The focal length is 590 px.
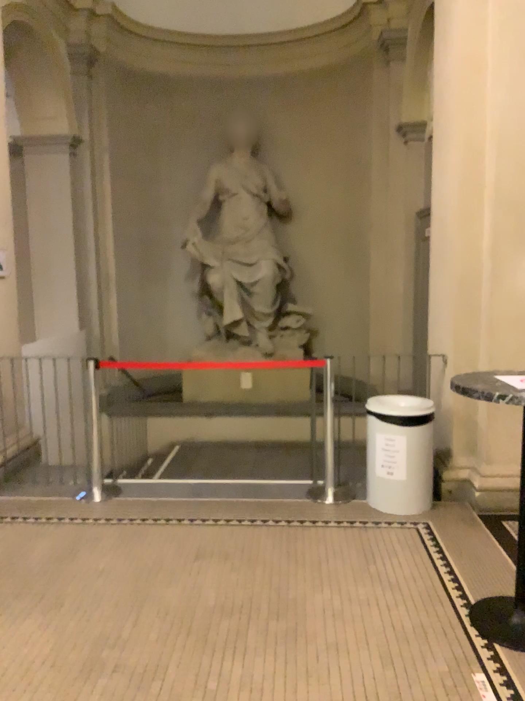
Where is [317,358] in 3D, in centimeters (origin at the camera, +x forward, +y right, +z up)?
(430, 41, -12)

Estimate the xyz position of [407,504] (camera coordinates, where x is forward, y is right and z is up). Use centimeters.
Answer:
(387, 96, -106)

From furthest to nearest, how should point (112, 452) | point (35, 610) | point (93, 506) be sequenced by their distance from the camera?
point (112, 452) → point (93, 506) → point (35, 610)

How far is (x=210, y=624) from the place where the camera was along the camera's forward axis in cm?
268

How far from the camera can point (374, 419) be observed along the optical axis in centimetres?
396

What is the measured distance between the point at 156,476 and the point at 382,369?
1929 mm

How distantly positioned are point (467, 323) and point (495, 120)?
1.32 meters

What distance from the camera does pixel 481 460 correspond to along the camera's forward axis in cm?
403

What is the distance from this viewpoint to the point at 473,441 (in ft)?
13.5

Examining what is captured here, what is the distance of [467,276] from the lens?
4.04 meters

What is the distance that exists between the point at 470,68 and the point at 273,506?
10.5ft

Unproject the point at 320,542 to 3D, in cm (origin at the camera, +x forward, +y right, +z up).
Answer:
(349, 35, -118)

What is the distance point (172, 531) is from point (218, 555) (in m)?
0.46

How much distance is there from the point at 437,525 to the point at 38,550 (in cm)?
241

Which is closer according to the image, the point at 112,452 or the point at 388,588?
the point at 388,588

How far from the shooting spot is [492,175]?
3781 millimetres

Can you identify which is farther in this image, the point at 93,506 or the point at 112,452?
the point at 112,452

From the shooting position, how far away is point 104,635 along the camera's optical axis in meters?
2.61

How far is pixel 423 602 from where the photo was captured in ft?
9.30

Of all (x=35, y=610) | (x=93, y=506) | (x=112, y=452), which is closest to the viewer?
(x=35, y=610)

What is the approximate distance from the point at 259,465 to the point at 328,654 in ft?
7.68

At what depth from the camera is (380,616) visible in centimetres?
273
